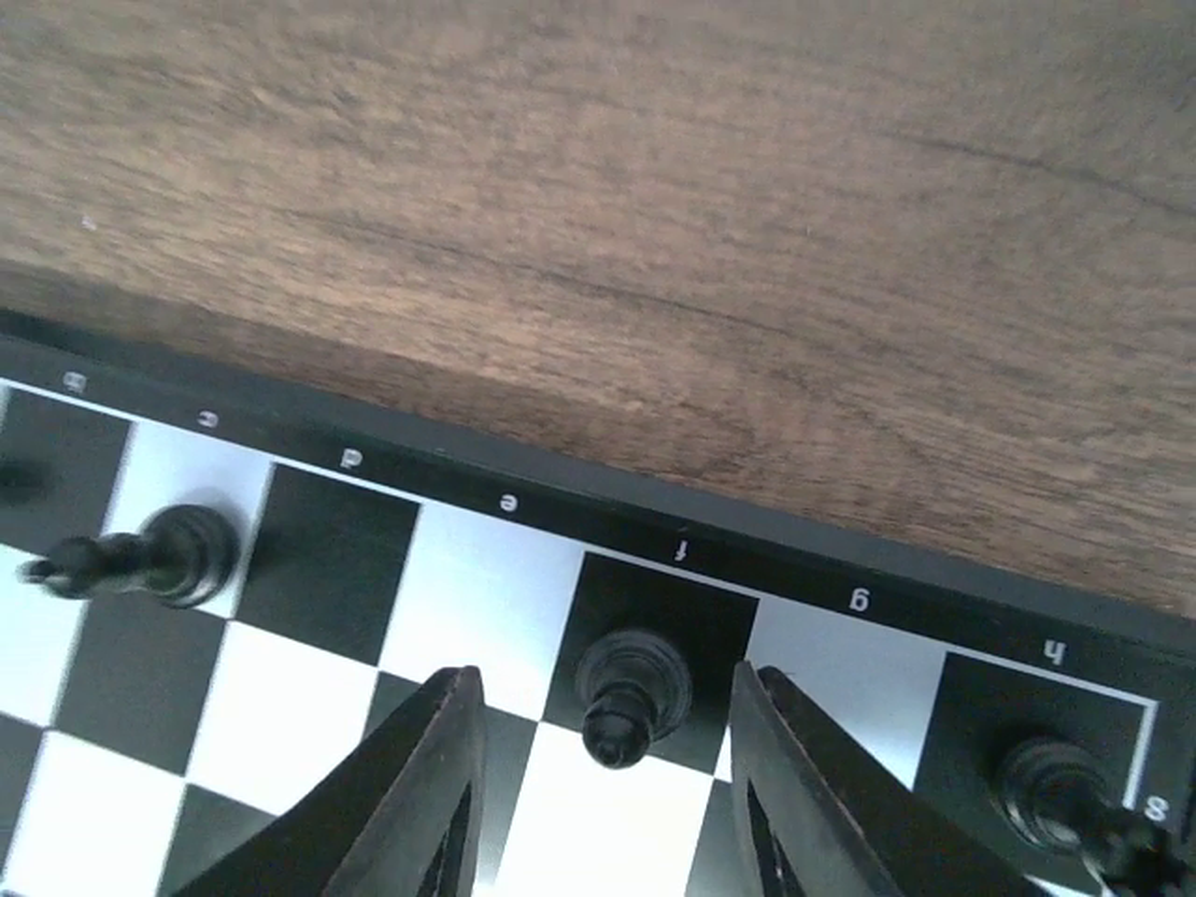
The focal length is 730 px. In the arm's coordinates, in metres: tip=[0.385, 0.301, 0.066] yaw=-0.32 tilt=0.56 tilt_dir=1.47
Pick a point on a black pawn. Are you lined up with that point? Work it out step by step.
Black pawn: pixel (632, 677)
Going straight down, the gripper lands at: (609, 705)
Offset right in the image ≈ 0.002 m
Offset up in the image ≈ 0.001 m
Image right, in the arm's axes = (cos(yaw), sin(yaw)) = (cos(-0.32), sin(-0.32)) = (0.949, -0.315)
Image up, in the arm's axes = (-sin(yaw), cos(yaw)) = (0.315, 0.949)
Move = offset right · image right + offset up · image up = 0.002 · (0.949, -0.315) + 0.001 · (0.315, 0.949) = (0.002, 0.000) m
Goal = tip + move = (0.385, 0.301) + (0.002, 0.000) = (0.387, 0.301) m
Distance to move = √(0.002² + 0.000²) = 0.002 m
Lined up (within 0.02 m)? 0.002 < 0.02, so yes
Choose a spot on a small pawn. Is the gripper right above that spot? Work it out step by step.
Small pawn: pixel (180, 559)
Going straight down, the gripper lands at: (609, 705)
Offset right in the image ≈ -0.079 m
Offset up in the image ≈ 0.018 m
Image right, in the arm's axes = (cos(yaw), sin(yaw)) = (cos(-0.32), sin(-0.32)) = (0.949, -0.315)
Image up, in the arm's axes = (-sin(yaw), cos(yaw)) = (0.315, 0.949)
Move = offset right · image right + offset up · image up = -0.079 · (0.949, -0.315) + 0.018 · (0.315, 0.949) = (-0.069, 0.042) m
Goal = tip + move = (0.385, 0.301) + (-0.069, 0.042) = (0.316, 0.343) m
Distance to move = √((-0.069)² + 0.042²) = 0.081 m
Lined up (within 0.02 m)? 0.081 ≥ 0.02, so no
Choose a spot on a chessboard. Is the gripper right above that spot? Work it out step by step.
Chessboard: pixel (163, 729)
Going straight down, the gripper lands at: (609, 705)
Offset right in the image ≈ -0.091 m
Offset up in the image ≈ -0.014 m
Image right, in the arm's axes = (cos(yaw), sin(yaw)) = (cos(-0.32), sin(-0.32)) = (0.949, -0.315)
Image up, in the arm's axes = (-sin(yaw), cos(yaw)) = (0.315, 0.949)
Move = offset right · image right + offset up · image up = -0.091 · (0.949, -0.315) + (-0.014) · (0.315, 0.949) = (-0.091, 0.015) m
Goal = tip + move = (0.385, 0.301) + (-0.091, 0.015) = (0.294, 0.316) m
Distance to move = √((-0.091)² + 0.015²) = 0.092 m
Lined up (within 0.02 m)? 0.092 ≥ 0.02, so no
